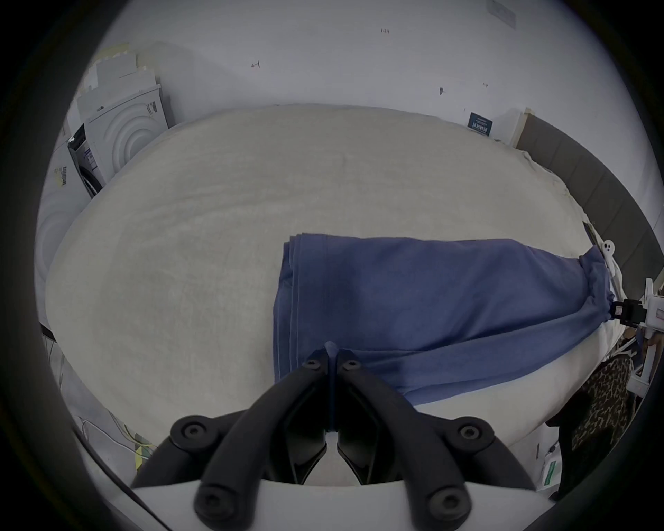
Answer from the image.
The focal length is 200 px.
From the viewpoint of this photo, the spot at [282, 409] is 2.2 inches away.
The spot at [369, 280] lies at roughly 5.4 inches from the camera.
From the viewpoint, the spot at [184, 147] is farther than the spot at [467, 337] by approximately 9.8 inches.
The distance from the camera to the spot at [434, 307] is 5.1 inches.
